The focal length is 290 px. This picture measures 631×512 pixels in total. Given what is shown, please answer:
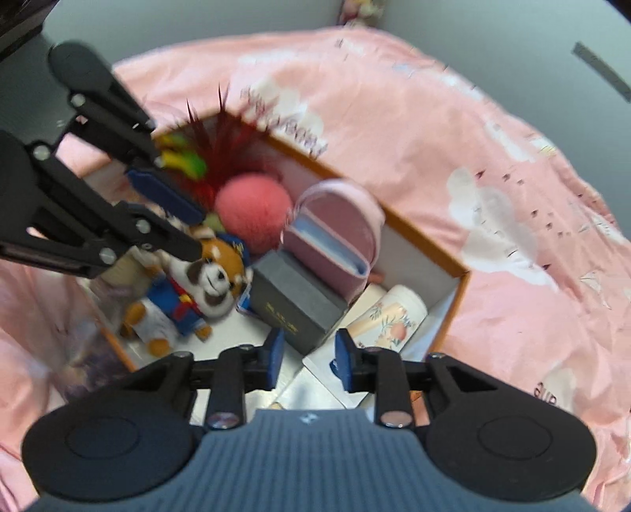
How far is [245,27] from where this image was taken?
1.11 metres

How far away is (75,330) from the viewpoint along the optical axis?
0.672 ft

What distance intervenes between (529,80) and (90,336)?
1911mm

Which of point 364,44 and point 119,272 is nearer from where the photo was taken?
point 119,272

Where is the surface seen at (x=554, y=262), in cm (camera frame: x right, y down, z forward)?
(38.2, 1.0, 34.6)

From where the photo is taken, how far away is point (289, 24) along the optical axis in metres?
1.25

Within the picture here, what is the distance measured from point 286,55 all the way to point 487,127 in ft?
1.65

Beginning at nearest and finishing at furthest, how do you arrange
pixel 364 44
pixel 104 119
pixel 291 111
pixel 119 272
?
1. pixel 104 119
2. pixel 119 272
3. pixel 291 111
4. pixel 364 44

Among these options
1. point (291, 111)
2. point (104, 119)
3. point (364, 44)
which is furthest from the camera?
point (364, 44)

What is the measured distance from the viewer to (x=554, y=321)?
0.26 metres

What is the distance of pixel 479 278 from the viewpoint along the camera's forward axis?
31.1cm

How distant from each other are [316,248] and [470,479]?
0.18 meters

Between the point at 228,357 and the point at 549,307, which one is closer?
the point at 228,357

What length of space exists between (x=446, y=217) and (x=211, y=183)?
0.947 feet

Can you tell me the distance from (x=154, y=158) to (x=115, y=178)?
100mm

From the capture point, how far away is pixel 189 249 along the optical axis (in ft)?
0.54

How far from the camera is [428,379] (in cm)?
7.6

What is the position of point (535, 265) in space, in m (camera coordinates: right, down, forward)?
(0.334, 0.014, 0.345)

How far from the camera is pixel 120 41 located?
74.6 centimetres

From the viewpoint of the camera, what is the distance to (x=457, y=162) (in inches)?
15.18

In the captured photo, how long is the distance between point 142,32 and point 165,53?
2.180 ft

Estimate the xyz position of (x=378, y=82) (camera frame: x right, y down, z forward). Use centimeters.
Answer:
(10.6, -28.3, 40.6)

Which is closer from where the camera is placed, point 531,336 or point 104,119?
point 104,119
